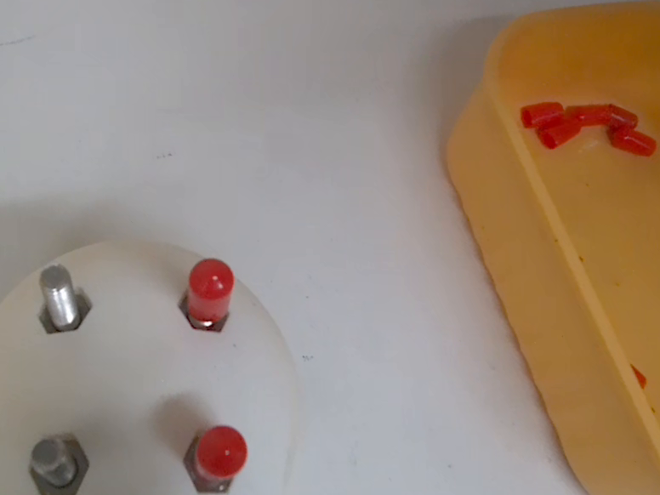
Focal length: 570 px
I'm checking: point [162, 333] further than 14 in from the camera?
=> no
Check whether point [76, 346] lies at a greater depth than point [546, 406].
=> no
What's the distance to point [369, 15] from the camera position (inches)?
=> around 15.6 in
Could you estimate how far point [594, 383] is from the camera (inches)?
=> around 10.7 in
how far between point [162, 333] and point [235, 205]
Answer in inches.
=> around 6.4 in
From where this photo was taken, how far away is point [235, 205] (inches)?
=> around 12.0 in
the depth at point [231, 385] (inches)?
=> around 6.0 in
